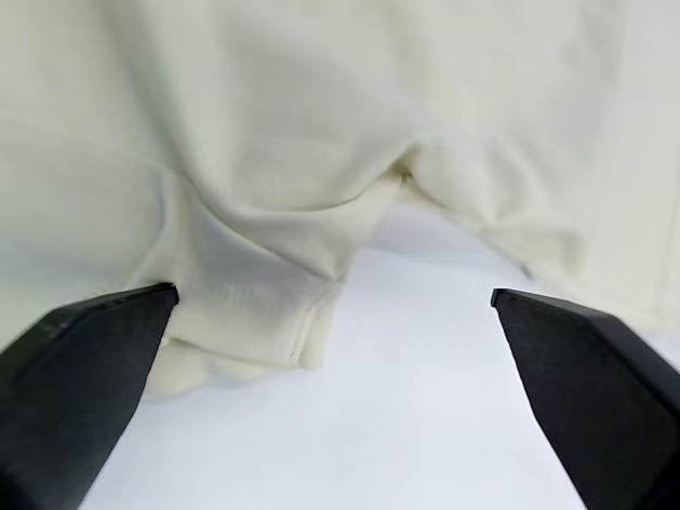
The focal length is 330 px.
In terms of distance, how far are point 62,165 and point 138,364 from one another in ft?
0.186

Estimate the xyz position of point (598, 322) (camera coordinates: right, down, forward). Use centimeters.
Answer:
(5.0, 1.3, 6.3)

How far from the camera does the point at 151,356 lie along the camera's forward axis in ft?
0.277

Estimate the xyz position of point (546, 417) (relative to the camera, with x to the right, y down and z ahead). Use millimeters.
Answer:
(47, 37, 74)

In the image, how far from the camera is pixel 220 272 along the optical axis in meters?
0.101

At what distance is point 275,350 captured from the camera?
0.111 metres

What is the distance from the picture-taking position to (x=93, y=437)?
0.212 feet

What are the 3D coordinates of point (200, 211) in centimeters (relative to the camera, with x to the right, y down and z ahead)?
(-4.1, -1.3, 9.8)

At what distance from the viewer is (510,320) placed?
0.091 metres

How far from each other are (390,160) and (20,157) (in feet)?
0.341

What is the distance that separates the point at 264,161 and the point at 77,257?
2.33 inches

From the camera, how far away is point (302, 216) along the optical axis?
9.3 cm

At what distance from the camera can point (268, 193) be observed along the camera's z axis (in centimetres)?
9.6

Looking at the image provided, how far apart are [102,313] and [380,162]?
0.079 meters

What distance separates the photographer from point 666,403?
47mm

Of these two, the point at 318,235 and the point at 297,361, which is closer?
the point at 318,235

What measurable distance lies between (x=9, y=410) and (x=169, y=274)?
0.055 m

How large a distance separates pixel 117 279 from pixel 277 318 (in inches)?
1.91

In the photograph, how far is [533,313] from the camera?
0.081 meters
